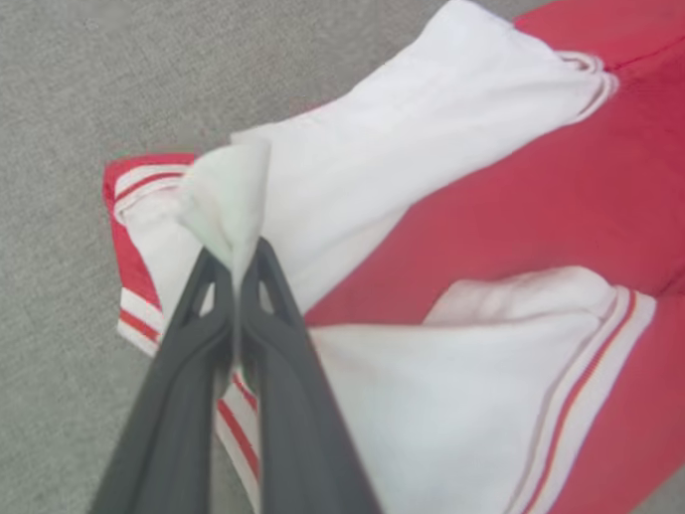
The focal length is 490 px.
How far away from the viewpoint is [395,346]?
17.7 centimetres

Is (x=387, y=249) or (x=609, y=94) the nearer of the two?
(x=387, y=249)

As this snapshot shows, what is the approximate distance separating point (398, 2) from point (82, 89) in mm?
151

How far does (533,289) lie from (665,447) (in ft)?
0.250

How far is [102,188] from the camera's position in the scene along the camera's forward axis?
185mm

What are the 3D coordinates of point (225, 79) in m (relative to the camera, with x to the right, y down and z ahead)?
(-0.051, -0.079, 0.204)

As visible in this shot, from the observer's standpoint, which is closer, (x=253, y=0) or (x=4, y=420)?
(x=4, y=420)

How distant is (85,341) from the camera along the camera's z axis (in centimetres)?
17.3

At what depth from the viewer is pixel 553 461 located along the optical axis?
18.6 cm

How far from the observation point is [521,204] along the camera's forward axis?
21.4 cm

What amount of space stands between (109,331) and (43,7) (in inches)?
6.26

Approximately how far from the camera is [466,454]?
176mm

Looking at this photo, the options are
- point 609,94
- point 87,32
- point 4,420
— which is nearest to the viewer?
point 4,420

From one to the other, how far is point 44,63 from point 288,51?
11.2 cm

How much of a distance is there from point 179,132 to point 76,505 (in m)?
0.148

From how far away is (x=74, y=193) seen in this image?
0.182 meters

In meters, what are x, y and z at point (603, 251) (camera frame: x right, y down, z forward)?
(0.106, -0.003, 0.218)

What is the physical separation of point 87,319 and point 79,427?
0.039 meters

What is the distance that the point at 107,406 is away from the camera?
171 mm

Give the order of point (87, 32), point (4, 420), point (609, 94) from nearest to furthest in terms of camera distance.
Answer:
point (4, 420), point (87, 32), point (609, 94)

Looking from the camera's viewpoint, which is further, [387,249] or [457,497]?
[387,249]

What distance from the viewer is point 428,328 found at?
0.182 m

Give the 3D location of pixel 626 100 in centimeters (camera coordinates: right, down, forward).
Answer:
(12.8, -7.1, 23.5)
